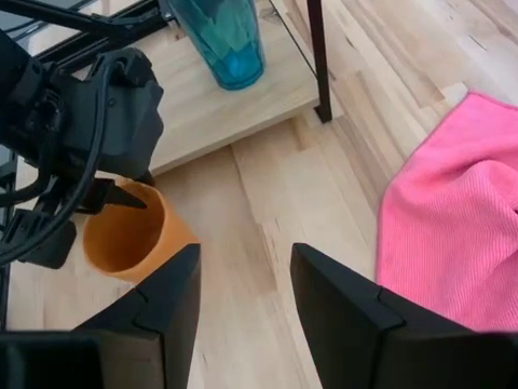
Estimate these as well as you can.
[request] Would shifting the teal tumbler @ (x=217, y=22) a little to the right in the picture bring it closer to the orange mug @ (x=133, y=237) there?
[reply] No.
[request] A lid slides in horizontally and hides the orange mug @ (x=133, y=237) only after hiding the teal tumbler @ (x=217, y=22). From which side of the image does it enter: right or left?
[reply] Right.
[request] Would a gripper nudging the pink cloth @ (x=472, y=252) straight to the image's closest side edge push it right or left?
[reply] Right.
